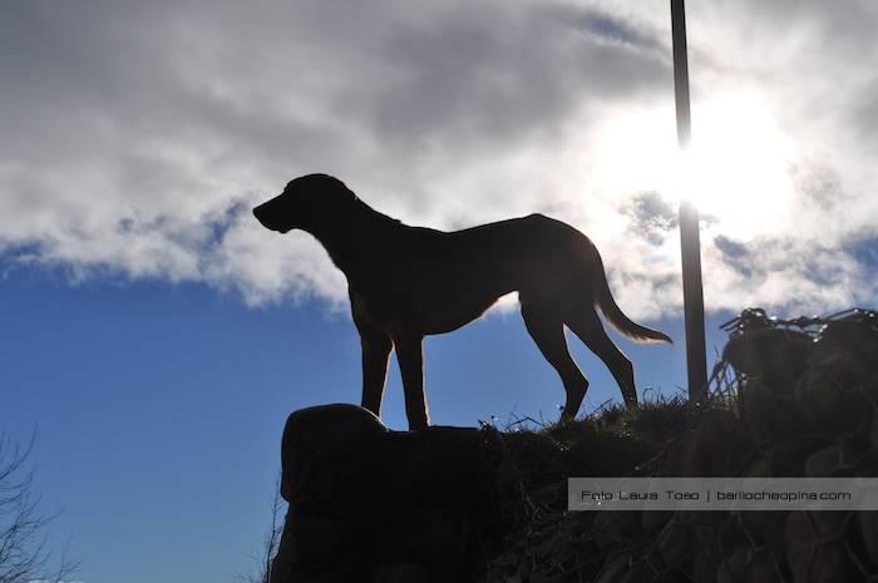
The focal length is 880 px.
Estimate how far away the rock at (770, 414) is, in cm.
232.8
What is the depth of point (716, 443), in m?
2.457
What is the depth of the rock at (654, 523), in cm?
258.8
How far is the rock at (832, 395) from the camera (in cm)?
215.8
